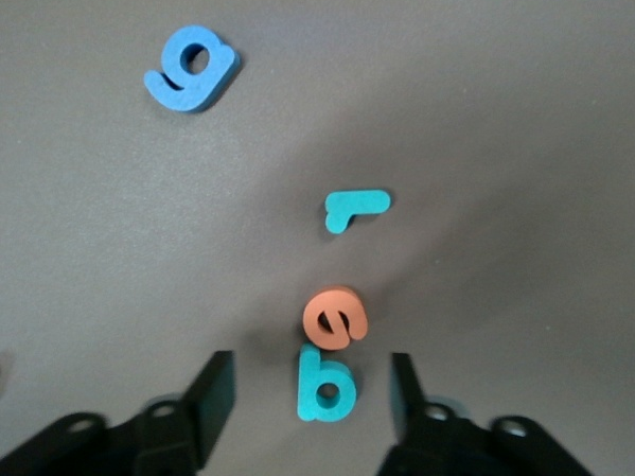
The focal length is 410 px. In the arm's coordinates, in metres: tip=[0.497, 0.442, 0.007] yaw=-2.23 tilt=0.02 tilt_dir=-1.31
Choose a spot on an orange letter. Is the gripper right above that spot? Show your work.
Orange letter: at (335, 300)
Spot straight below the gripper: (315, 368)
Offset right in the image ≈ 0.009 m
Offset up in the image ≈ 0.028 m
Image right, in the arm's axes = (cos(yaw), sin(yaw)) = (cos(-2.23), sin(-2.23)) = (-0.612, -0.790)
Image up, in the arm's axes = (-sin(yaw), cos(yaw)) = (0.790, -0.612)
Move = offset right × image right + offset up × image up = 0.009 × (-0.612, -0.790) + 0.028 × (0.790, -0.612) = (0.017, -0.024) m
Target = tip + move = (0.497, 0.442) + (0.017, -0.024) = (0.514, 0.418) m
Length of the move = √(0.017² + (-0.024)²) = 0.029 m
Lined up (within 0.02 m)? 0.029 ≥ 0.02, so no
